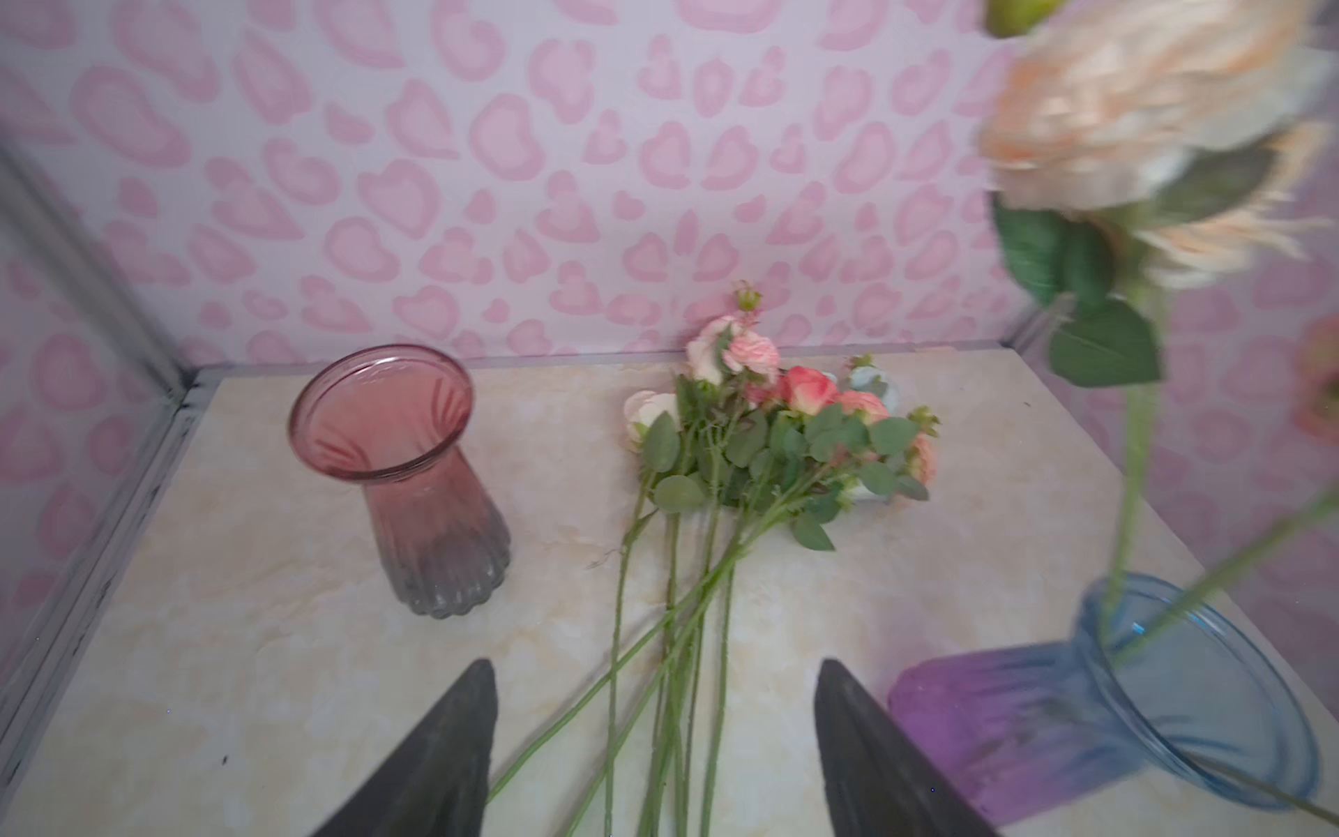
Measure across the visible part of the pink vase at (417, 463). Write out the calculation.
Actual size: about 21.7 cm
Edges: (342, 358), (501, 581)
Size in the image = sqrt((501 - 342)^2 + (581 - 358)^2) = 274 px
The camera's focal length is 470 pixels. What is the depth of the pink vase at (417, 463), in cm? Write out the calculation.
Depth = focal length * actual size / size in the image = 470 * 21.7 / 274 = 37.2 cm
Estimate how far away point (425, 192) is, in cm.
46.9
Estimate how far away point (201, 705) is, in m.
0.35
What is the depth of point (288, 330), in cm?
55.1
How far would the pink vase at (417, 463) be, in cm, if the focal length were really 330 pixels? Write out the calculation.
Depth = focal length * actual size / size in the image = 330 * 21.7 / 274 = 26.1 cm
